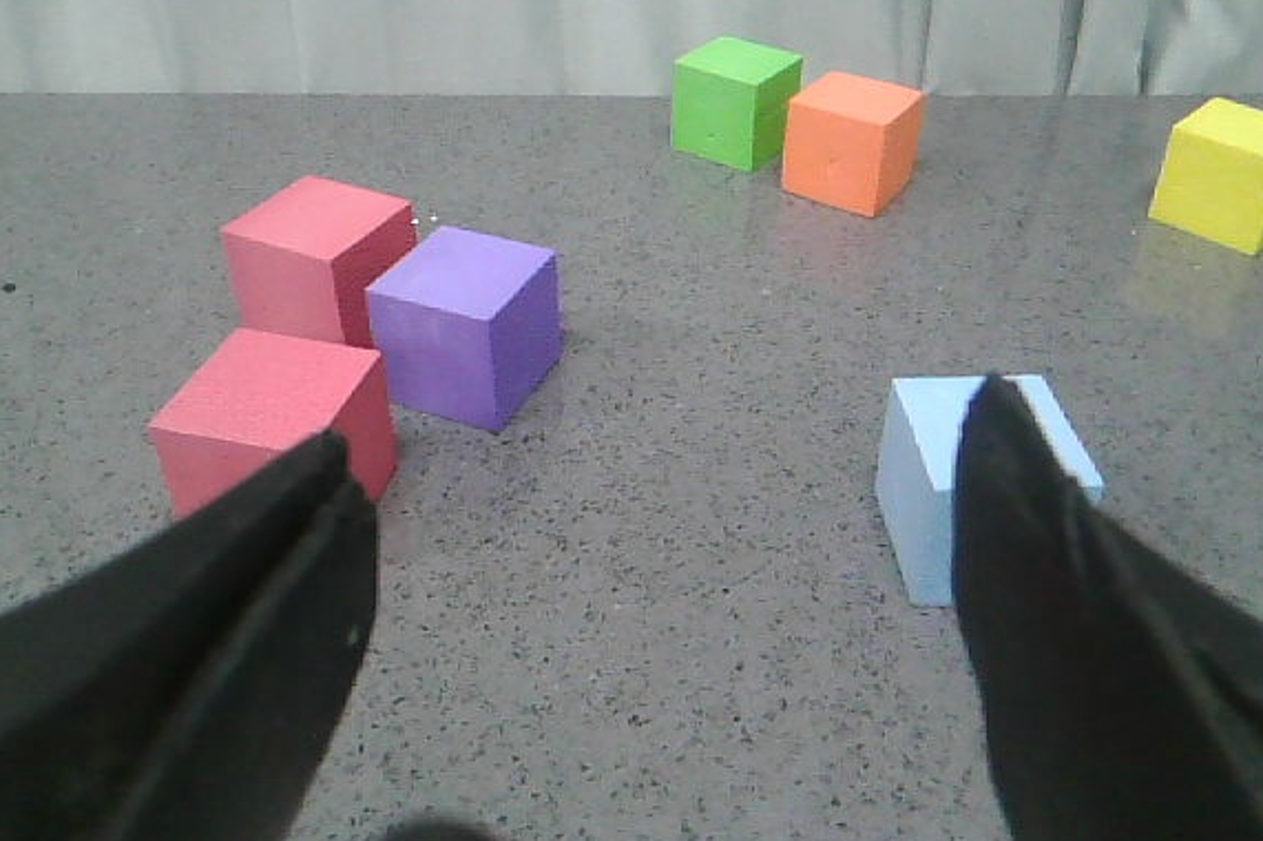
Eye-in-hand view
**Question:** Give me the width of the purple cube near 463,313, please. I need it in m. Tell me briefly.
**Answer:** Close to 0.093 m.

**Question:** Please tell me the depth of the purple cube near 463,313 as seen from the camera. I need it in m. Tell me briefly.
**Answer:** Looks like 0.443 m.

